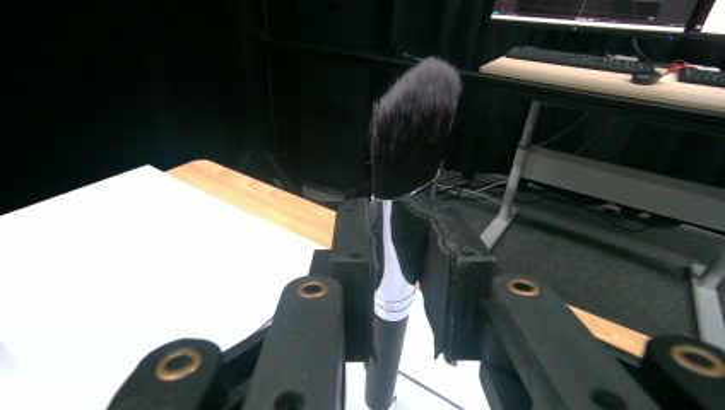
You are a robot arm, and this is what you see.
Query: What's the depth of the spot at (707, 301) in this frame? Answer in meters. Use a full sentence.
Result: The camera is separated from the spot at (707, 301) by 1.32 m.
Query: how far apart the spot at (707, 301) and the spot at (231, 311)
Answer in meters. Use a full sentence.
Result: Taking depth into account, the spot at (707, 301) and the spot at (231, 311) are 1.68 m apart.
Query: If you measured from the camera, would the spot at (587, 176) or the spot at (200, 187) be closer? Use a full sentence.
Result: Between the spot at (587, 176) and the spot at (200, 187), the one more in the foreground is the spot at (200, 187).
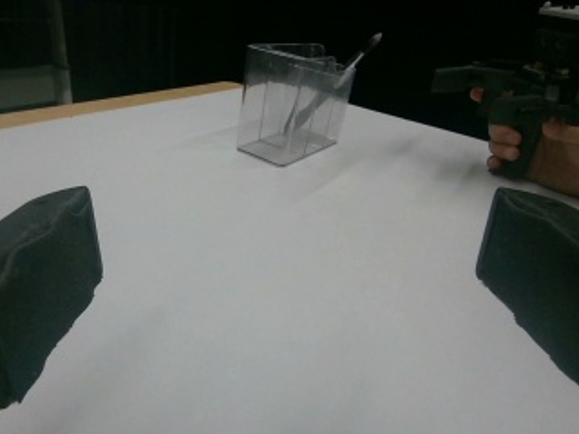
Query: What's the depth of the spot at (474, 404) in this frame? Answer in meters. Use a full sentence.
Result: The camera is separated from the spot at (474, 404) by 0.19 m.
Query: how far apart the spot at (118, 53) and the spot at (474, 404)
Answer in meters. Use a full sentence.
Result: Taking depth into account, the spot at (118, 53) and the spot at (474, 404) are 2.48 m apart.
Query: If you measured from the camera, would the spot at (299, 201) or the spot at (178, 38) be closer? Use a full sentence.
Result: Between the spot at (299, 201) and the spot at (178, 38), the one more in the foreground is the spot at (299, 201).
